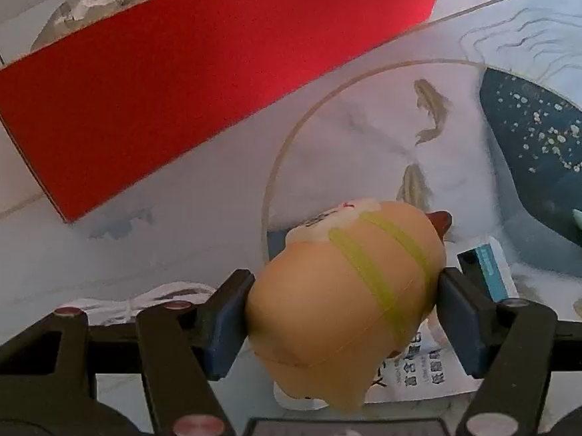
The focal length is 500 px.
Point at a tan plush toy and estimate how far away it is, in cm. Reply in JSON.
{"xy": [349, 289], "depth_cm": 12.1}
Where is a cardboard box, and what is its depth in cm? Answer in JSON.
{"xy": [108, 103], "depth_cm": 19.7}
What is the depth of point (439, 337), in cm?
20.6
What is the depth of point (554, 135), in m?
0.306
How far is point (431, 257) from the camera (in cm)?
13.5
